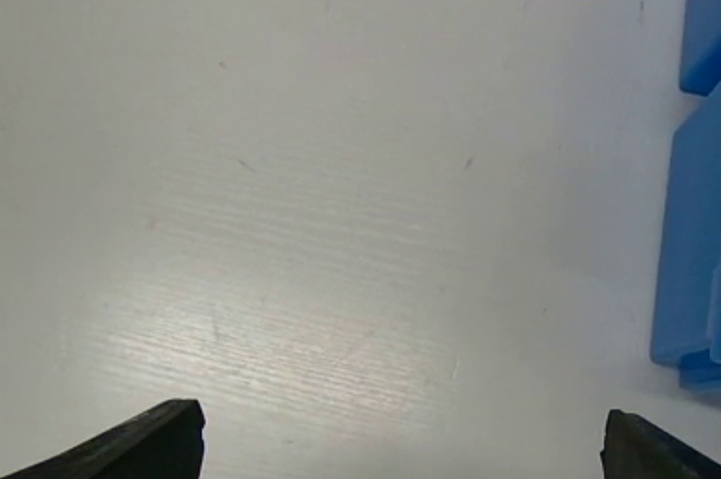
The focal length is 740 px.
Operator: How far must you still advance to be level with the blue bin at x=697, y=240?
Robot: 16.8 centimetres
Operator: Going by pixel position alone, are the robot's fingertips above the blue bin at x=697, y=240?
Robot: no
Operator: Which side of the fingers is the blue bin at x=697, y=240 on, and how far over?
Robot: 12.7 centimetres to the right
